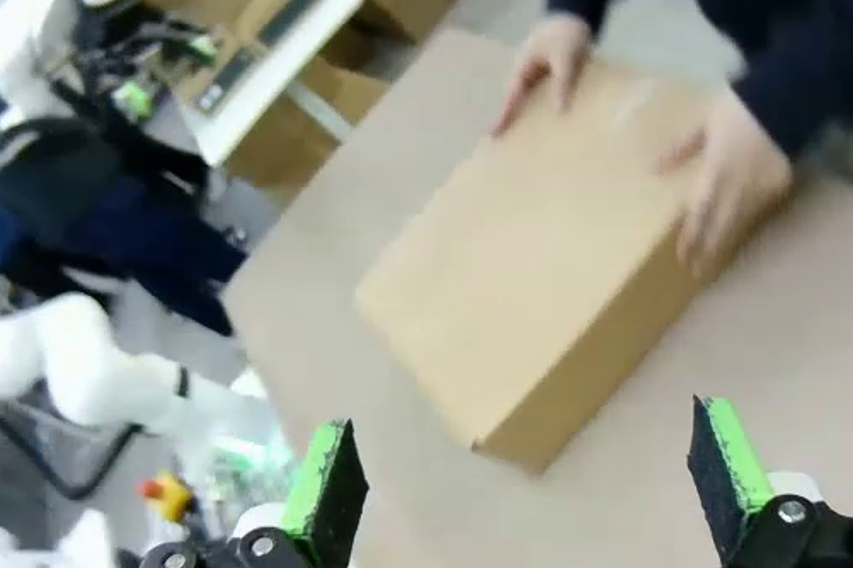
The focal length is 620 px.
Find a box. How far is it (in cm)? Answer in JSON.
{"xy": [535, 281], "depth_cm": 51.4}
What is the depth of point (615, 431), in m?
0.527
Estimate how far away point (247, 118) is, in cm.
146.1
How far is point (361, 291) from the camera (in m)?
0.624
